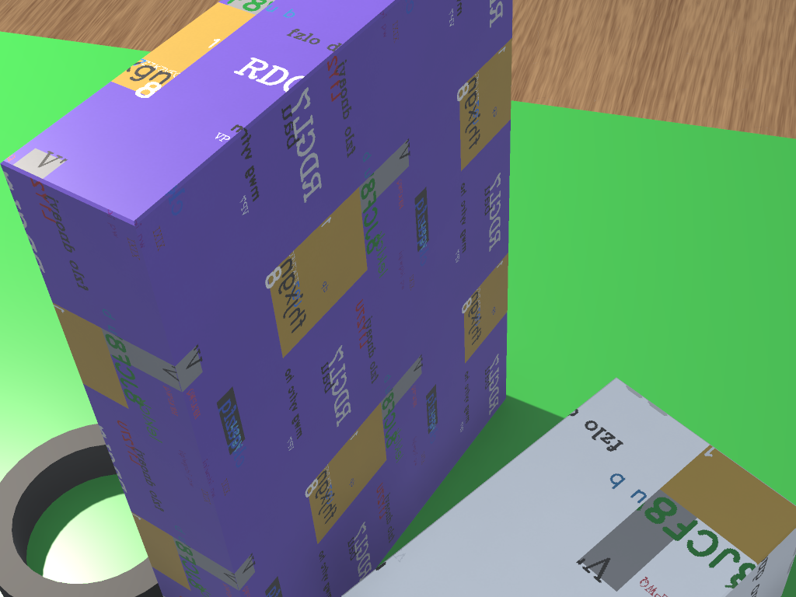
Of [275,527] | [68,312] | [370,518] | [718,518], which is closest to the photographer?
[68,312]

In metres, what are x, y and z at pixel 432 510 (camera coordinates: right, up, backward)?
(0.016, -0.101, -0.561)

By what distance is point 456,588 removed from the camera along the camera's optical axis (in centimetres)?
45.9

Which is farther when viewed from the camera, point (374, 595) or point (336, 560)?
point (336, 560)

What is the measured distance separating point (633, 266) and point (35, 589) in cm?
36.0

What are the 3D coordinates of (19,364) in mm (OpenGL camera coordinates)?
(-206, -36, -641)

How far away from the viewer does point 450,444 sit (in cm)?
56.2

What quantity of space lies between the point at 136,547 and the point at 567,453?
8.20 inches

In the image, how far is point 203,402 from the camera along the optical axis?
1.191 feet

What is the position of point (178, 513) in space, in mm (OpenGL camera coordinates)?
(-77, -76, -417)

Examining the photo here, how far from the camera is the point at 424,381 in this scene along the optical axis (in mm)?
505

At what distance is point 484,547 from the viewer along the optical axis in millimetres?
472

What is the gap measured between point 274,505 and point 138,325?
0.117 meters

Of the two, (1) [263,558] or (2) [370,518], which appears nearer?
(1) [263,558]

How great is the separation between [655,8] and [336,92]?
1840mm

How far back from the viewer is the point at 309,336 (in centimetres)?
40.5

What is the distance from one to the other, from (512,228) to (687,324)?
121 millimetres

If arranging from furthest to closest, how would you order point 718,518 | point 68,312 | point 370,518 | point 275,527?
point 370,518, point 718,518, point 275,527, point 68,312

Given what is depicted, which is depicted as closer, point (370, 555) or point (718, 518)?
point (718, 518)

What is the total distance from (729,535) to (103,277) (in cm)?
27.3

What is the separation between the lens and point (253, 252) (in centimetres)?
35.6

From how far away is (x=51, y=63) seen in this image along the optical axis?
0.845m

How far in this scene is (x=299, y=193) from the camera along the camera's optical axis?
0.365m
